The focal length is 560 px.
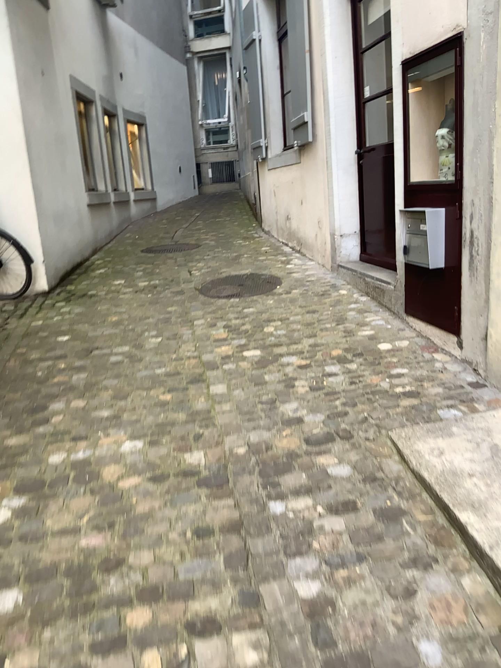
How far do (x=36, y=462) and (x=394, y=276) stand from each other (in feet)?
8.22

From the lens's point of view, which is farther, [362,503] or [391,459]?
[391,459]

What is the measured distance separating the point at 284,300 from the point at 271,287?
0.39m

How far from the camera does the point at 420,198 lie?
10.4 ft

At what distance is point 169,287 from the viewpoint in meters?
4.90

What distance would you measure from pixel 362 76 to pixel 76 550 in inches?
163

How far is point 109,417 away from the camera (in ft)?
9.01

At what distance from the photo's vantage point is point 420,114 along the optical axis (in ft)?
10.6

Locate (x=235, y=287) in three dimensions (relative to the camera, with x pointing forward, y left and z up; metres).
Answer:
(4.70, 0.12, 0.33)

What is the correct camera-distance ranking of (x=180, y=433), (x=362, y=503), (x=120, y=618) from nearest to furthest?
(x=120, y=618) < (x=362, y=503) < (x=180, y=433)

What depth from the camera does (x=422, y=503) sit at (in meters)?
1.94

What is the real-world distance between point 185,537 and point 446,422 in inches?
47.3

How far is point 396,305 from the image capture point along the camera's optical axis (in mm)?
3623

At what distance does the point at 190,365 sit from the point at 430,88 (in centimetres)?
210

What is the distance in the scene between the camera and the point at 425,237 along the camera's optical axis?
3.10m

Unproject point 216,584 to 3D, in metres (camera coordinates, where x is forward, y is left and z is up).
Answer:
(1.71, 0.10, -0.79)

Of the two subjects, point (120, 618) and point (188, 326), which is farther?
point (188, 326)

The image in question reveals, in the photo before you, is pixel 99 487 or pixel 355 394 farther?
pixel 355 394

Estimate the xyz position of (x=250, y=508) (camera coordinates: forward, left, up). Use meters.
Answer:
(2.02, 0.00, -0.66)

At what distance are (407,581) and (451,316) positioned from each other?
1721 mm

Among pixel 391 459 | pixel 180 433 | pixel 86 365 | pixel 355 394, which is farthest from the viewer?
pixel 86 365

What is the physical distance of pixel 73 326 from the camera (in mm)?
4129

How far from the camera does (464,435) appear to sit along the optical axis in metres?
2.26
